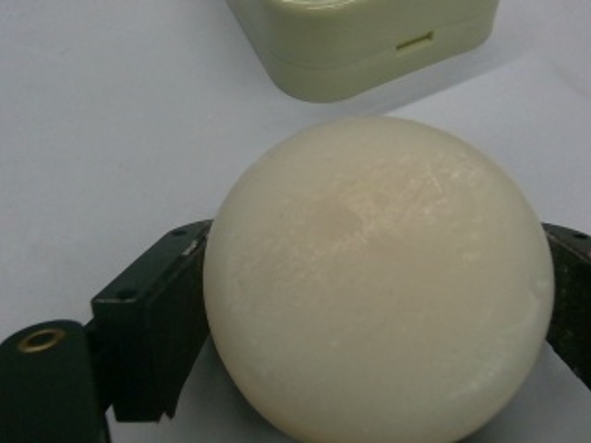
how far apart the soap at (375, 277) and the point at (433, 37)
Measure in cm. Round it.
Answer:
10 cm
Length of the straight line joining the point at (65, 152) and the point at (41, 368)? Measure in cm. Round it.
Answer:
10 cm
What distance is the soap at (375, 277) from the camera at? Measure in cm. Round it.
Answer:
7 cm
